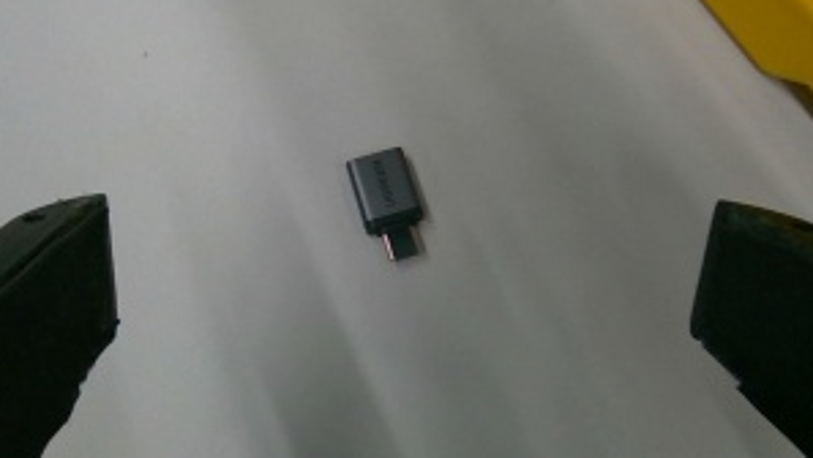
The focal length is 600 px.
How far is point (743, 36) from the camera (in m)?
0.157
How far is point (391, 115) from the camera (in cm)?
15.7
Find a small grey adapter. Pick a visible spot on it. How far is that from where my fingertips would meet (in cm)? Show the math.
Where the fingertips would meet: at (389, 203), depth ≈ 11.2 cm
Small grey adapter: at (388, 200), depth ≈ 14.2 cm
Ahead = object depth − fingertip depth = 14.2 − 11.2 = 3.0 cm
Right of the fingertips ≈ 0.2 cm
Down from the fingertips ≈ 0.1 cm
Distance = √(ahead² + right² + down²) = √(3.0² + 0.2² + 0.1²) = 3.0 cm
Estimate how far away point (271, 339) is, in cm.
13.9
